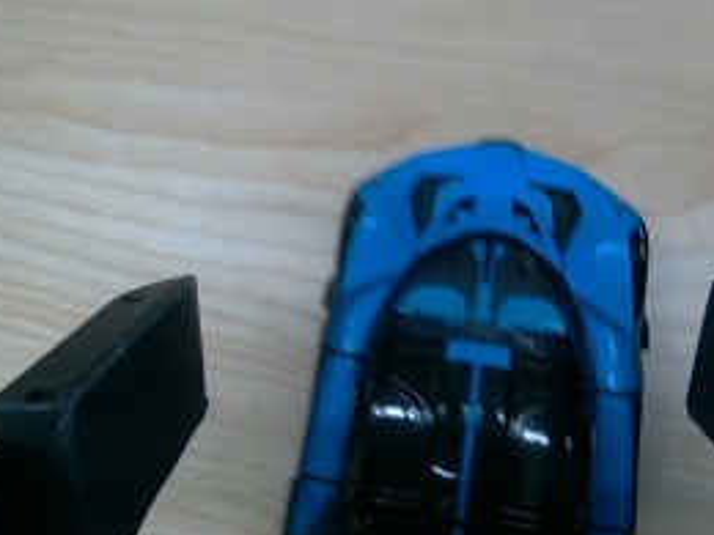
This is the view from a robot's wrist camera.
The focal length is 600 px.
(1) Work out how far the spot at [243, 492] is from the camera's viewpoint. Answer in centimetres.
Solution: 13.5 cm.
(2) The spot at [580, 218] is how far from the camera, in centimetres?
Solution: 12.7 cm.
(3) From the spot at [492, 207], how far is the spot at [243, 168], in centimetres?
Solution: 7.8 cm.
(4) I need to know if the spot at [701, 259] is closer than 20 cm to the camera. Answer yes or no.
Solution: Yes.
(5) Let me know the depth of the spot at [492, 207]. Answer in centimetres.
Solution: 12.9 cm.
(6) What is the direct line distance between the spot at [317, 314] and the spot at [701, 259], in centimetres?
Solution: 9.7 cm.
